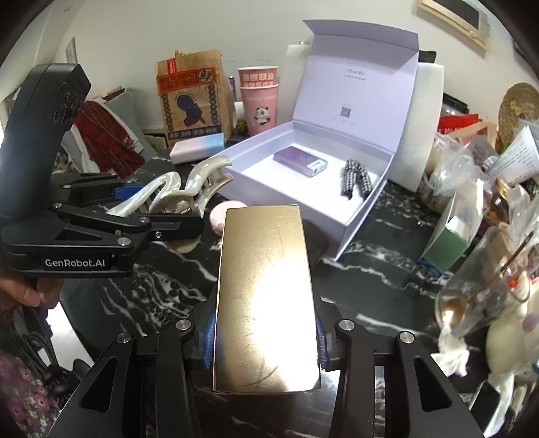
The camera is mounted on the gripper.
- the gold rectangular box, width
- The gold rectangular box: about 44 mm.
